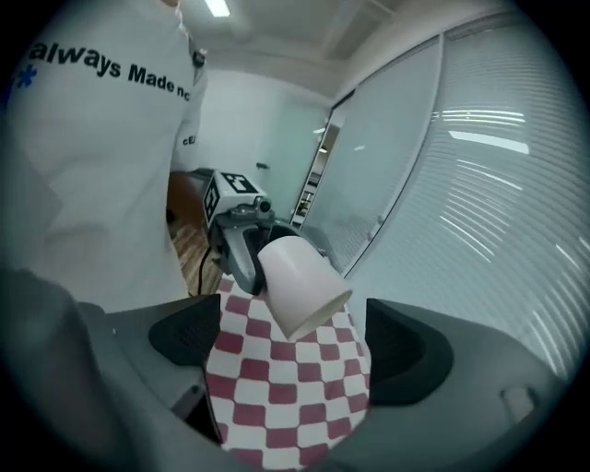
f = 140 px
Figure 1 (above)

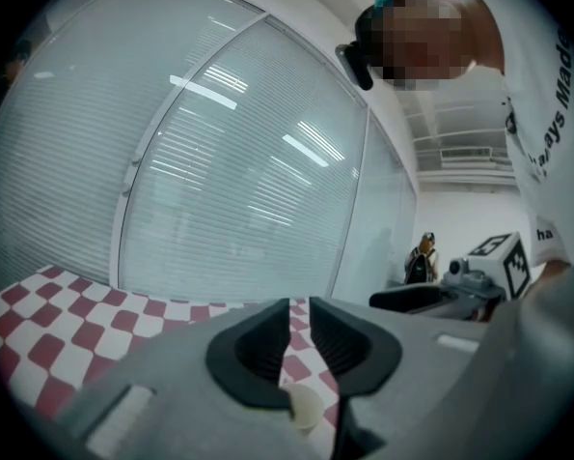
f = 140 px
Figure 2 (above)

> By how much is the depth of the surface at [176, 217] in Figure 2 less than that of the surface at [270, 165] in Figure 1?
1.907 meters
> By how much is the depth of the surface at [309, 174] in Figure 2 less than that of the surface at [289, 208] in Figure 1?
2.033 meters
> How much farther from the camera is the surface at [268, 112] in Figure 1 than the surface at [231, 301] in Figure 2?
1.330 meters
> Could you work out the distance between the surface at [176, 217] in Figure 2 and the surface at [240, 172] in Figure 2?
around 0.296 meters
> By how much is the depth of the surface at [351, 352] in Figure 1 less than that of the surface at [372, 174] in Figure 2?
0.655 meters
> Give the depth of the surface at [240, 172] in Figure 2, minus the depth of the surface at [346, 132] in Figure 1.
-0.644 meters
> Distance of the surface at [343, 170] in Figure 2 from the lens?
around 0.881 meters
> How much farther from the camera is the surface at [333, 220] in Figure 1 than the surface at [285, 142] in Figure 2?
0.474 meters
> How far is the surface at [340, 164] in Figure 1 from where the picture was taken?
around 1.188 meters
